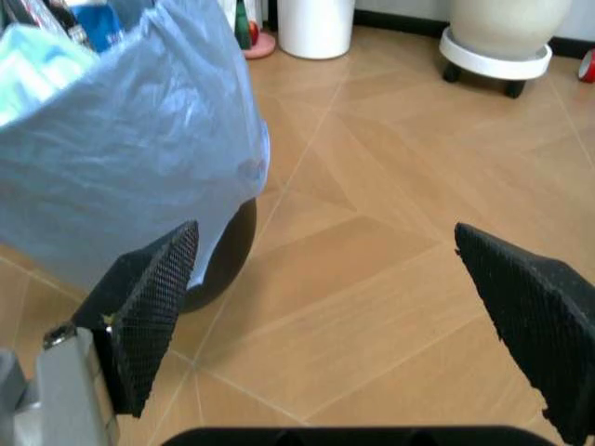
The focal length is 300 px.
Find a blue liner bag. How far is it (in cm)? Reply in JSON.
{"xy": [152, 144], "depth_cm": 23.5}
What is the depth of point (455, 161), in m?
0.88
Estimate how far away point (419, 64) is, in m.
1.33
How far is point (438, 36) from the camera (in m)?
1.55
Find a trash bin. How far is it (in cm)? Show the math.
Location: (314, 27)
Edge pixels: (279, 29), (350, 29)
Apparent span = 350 - 279 = 71 px
True span ≈ 32.2 cm
Depth = focal length · true span / apparent span = 300 · 32.2 / 71 = 136.1 cm
